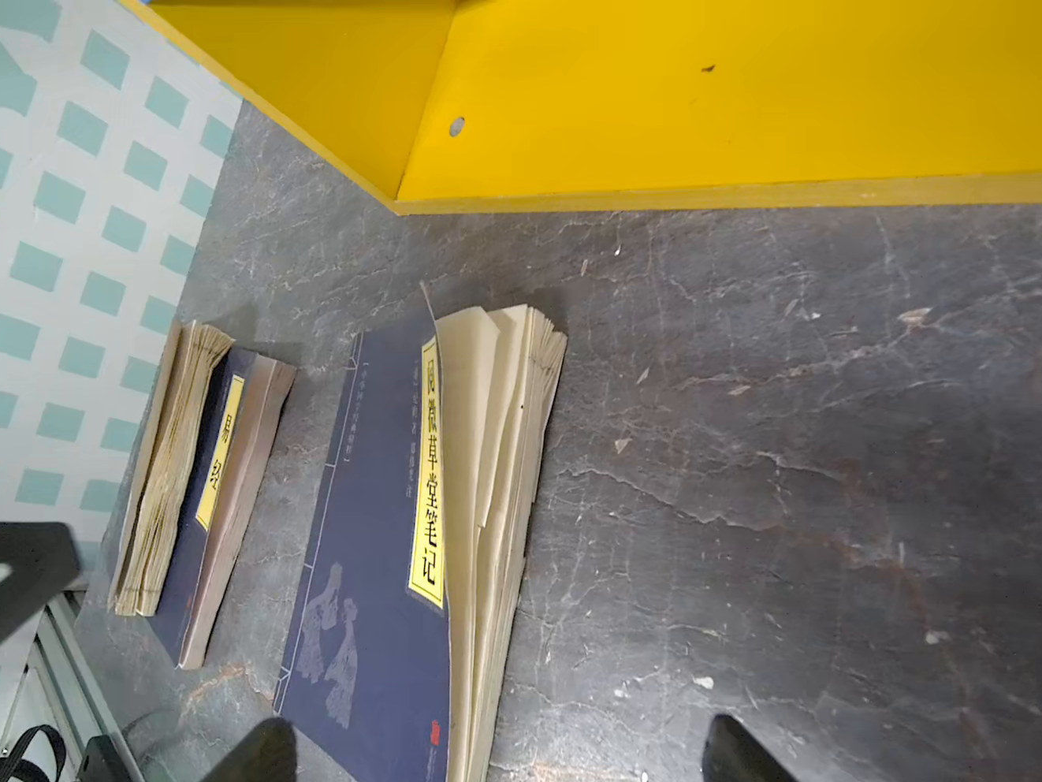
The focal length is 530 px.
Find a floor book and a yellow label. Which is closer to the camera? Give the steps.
Floor book: pixel (393, 664), depth ≈ 21.7 cm
Yellow label: pixel (236, 389), depth ≈ 33.8 cm
Comparison: 21.7 < 33.8
Answer: floor book
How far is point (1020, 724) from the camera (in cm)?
11.9
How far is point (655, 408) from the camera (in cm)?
18.5
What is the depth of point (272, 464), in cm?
32.9
